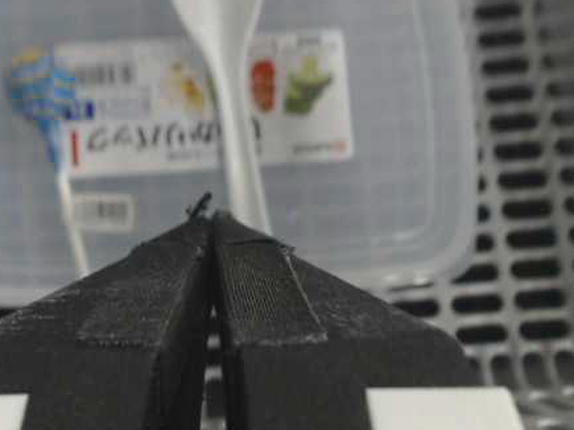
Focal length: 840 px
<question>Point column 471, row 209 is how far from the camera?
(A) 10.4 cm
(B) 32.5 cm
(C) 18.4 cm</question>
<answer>B</answer>
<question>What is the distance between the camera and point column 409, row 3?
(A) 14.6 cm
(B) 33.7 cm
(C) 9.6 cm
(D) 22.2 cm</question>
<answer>B</answer>
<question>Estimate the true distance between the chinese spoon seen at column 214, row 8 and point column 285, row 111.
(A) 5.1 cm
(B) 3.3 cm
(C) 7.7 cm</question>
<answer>A</answer>
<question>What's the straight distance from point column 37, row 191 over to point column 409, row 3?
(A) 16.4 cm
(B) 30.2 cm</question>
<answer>A</answer>
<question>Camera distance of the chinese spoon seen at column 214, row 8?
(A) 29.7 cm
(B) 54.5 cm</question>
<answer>A</answer>
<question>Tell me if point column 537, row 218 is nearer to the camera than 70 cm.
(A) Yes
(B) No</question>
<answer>A</answer>
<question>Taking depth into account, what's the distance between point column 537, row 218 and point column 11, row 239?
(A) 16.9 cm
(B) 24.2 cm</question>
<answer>B</answer>
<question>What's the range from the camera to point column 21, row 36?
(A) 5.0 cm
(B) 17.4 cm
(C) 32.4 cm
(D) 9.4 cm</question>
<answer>C</answer>
